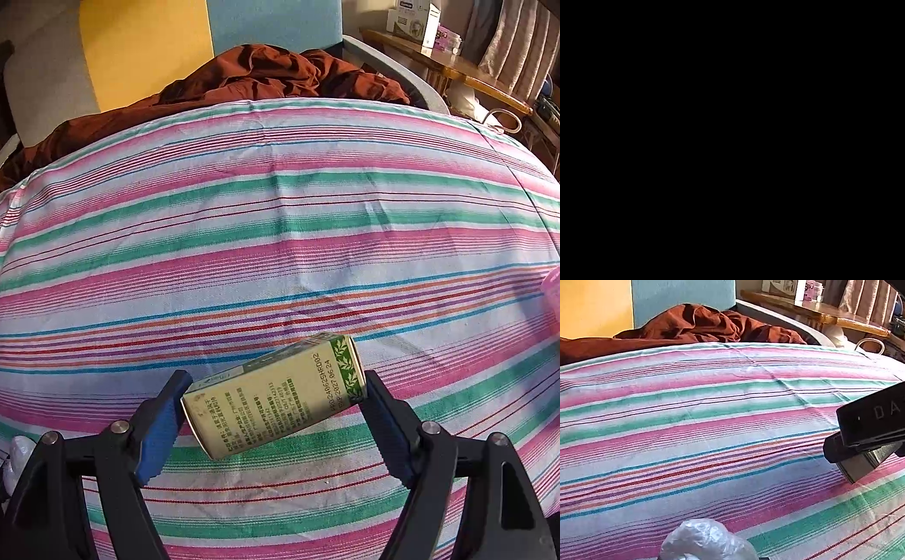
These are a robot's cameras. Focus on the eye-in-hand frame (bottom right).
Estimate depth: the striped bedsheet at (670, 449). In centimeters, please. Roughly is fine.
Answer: About 20 cm.
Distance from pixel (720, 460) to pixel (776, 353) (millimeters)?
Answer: About 287 mm.
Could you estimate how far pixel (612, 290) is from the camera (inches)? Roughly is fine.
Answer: About 29 in.
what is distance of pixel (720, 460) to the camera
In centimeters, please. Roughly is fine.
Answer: About 19 cm.
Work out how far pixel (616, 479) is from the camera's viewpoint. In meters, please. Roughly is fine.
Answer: About 0.16 m.
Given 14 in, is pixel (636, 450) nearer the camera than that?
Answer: Yes.
